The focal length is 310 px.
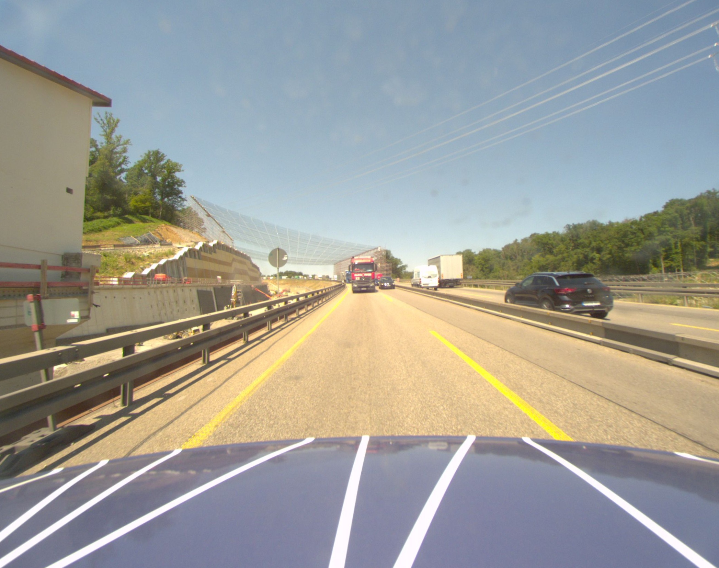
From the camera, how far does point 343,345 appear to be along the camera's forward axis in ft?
25.8

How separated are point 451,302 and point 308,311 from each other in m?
7.80

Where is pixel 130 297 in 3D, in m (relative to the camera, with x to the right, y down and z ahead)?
(-33.19, 1.91, 46.41)

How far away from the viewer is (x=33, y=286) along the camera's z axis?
9942mm

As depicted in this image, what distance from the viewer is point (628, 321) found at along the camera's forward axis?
25.0 feet

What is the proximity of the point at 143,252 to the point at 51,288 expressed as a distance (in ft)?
225

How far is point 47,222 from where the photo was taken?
33.9 ft

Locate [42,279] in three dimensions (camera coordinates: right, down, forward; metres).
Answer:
(-9.27, -0.14, 9.42)

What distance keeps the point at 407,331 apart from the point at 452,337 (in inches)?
60.1

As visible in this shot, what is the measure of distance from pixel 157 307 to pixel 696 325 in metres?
62.2

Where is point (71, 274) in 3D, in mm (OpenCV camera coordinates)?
(-9328, -307, 10415)

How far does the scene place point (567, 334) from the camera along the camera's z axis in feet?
24.3

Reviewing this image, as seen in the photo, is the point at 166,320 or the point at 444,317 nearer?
the point at 444,317

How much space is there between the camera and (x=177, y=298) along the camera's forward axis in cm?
6152

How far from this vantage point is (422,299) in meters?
21.1

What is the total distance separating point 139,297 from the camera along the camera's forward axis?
4838 centimetres

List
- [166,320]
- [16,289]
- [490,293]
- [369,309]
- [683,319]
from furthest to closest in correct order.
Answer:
1. [166,320]
2. [490,293]
3. [369,309]
4. [683,319]
5. [16,289]

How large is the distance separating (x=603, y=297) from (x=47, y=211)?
16.6m

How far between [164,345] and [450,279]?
32984 mm

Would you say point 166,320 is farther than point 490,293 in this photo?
Yes

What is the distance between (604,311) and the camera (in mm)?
7638

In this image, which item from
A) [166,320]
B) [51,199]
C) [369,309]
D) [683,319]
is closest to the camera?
[683,319]

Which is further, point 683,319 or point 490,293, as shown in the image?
point 490,293
